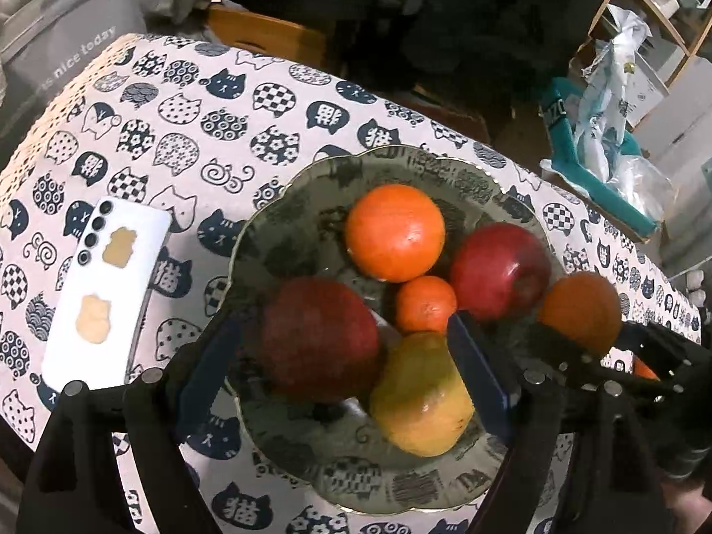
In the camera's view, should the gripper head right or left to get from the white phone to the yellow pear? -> right
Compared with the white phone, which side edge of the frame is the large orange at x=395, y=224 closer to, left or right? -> right
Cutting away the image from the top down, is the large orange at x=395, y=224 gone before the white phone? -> yes
